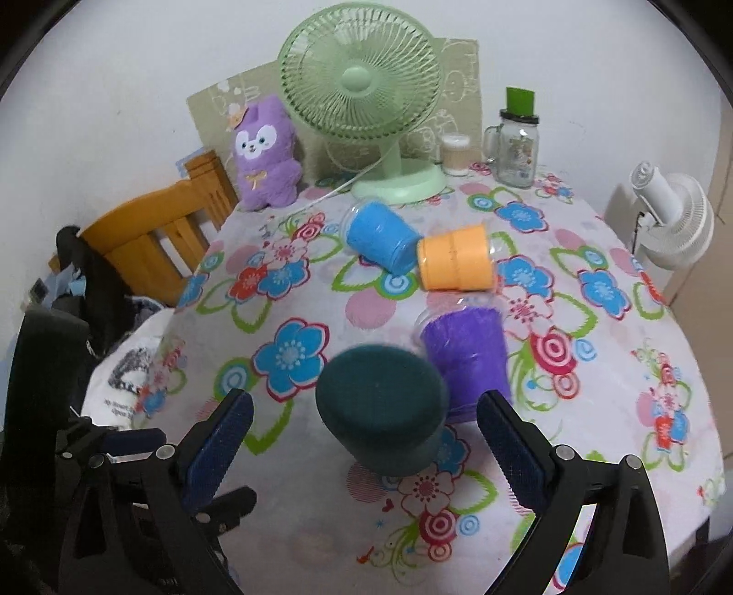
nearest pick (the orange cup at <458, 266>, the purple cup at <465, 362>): The purple cup.
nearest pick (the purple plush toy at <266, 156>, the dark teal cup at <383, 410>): The dark teal cup.
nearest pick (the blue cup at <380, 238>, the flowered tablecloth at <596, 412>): The flowered tablecloth.
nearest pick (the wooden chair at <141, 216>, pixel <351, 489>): Pixel <351, 489>.
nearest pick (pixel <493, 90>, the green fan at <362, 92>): The green fan at <362, 92>.
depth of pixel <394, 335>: 0.272 meters.
